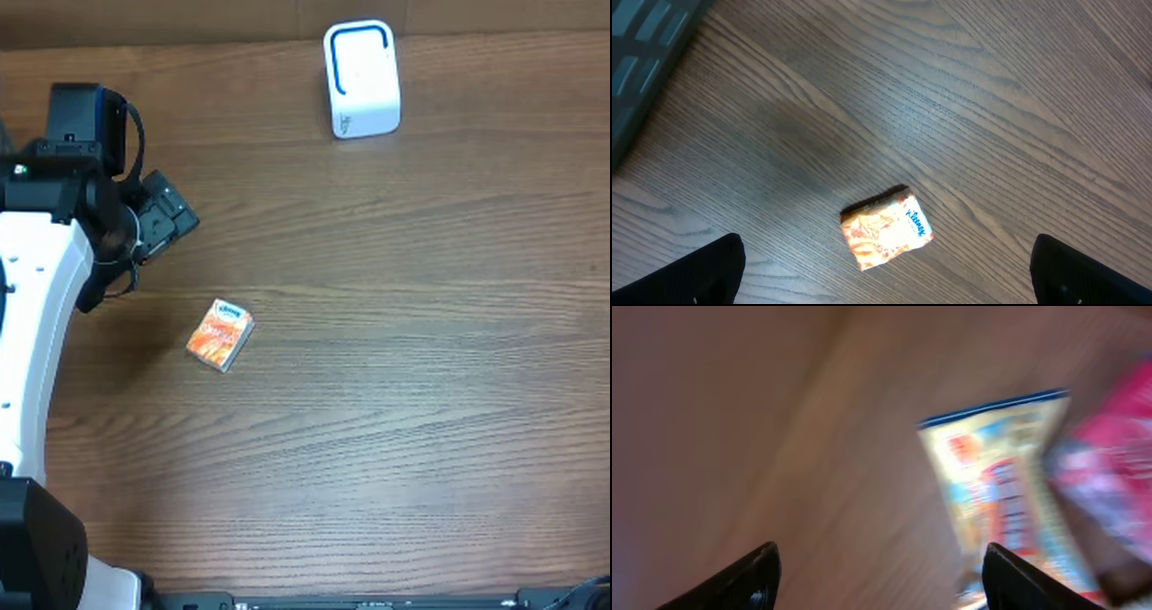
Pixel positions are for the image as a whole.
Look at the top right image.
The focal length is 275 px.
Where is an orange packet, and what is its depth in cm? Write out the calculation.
Position in the image: (886, 230)
Edge pixels: (847, 243), (921, 210)
Span in pixels = √((921 − 847)² + (243 − 210)²) = 81 px
Actual span ≈ 7.3 cm
Depth = focal length × actual span / span in pixels = 275 × 7.3 / 81 = 24.8 cm
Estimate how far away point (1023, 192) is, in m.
0.293
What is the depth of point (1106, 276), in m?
0.065
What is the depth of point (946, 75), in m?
0.255
